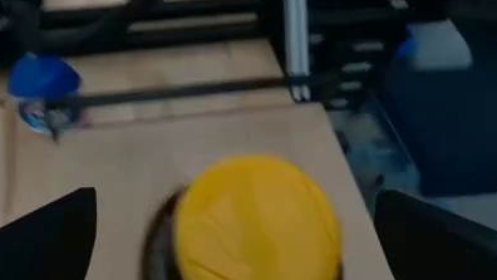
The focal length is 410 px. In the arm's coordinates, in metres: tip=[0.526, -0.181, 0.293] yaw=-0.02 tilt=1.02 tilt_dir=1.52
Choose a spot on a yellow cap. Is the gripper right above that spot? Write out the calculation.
Yellow cap: pixel (256, 224)
Going straight down, the gripper lands at: (242, 222)
Offset right in the picture ≈ 0.005 m
Offset up in the picture ≈ 0.000 m
Picture right, in the arm's axes = (cos(yaw), sin(yaw)) = (cos(-0.02), sin(-0.02)) = (1.000, -0.020)
Picture up, in the arm's axes = (-sin(yaw), cos(yaw)) = (0.020, 1.000)
Move = offset right × picture right + offset up × picture up = 0.005 × (1.000, -0.020) + 0.000 × (0.020, 1.000) = (0.005, 0.000) m
New position = tip + move = (0.526, -0.181) + (0.005, 0.000) = (0.531, -0.181) m
Length of the move = √(0.005² + 0.000²) = 0.005 m
Lined up (within 0.02 m)? 0.005 < 0.02, so yes
